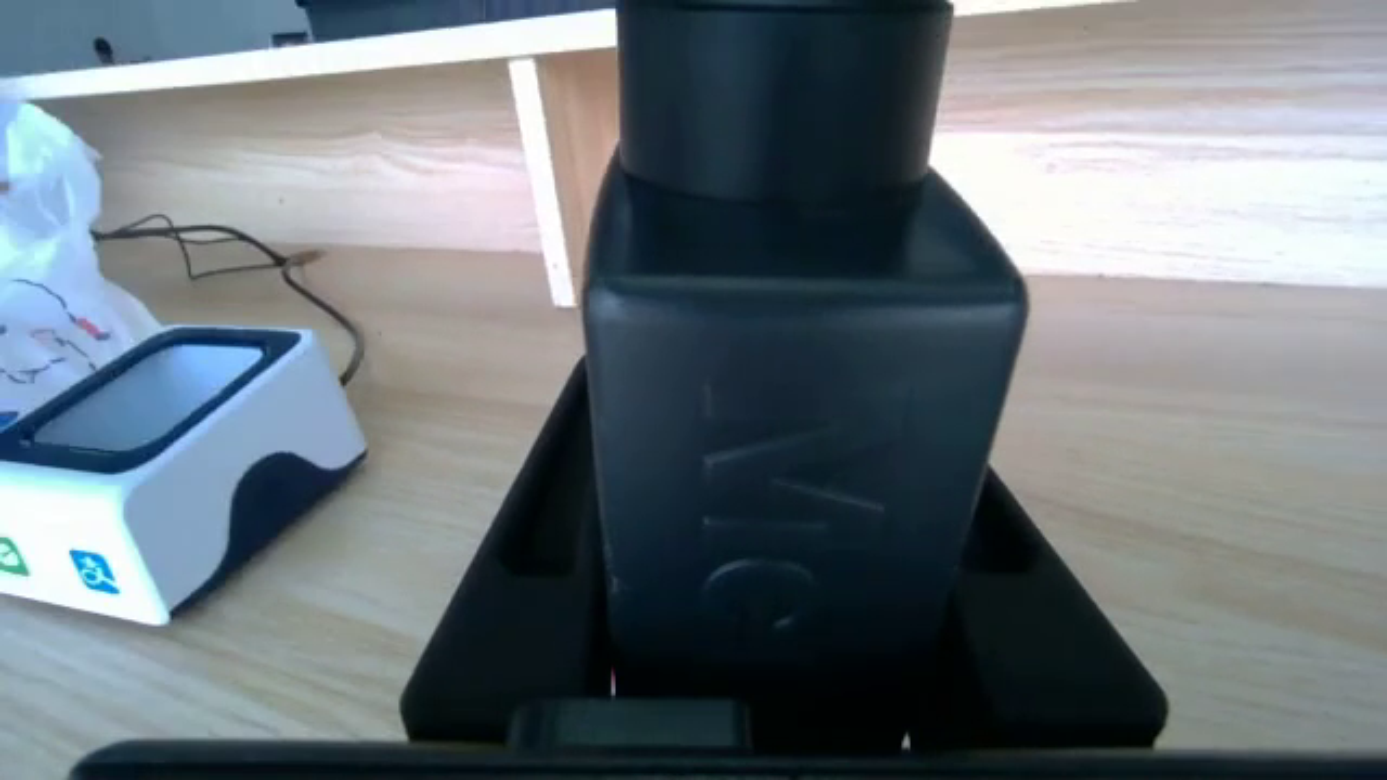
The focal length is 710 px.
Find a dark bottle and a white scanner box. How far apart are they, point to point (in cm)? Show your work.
Dark bottle: at (807, 300), depth ≈ 5.5 cm
White scanner box: at (189, 447), depth ≈ 24.9 cm
Offset across the image ≈ 18.6 cm
Depth offset = 24.9 - 5.5 = 19.4 cm
Straight-line distance = sqrt(offset across the image^2 + depth offset^2) = sqrt(18.6^2 + 19.4^2) = 26.9 cm
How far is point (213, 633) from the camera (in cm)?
24.7
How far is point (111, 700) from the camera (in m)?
0.227
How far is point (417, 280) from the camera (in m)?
0.563
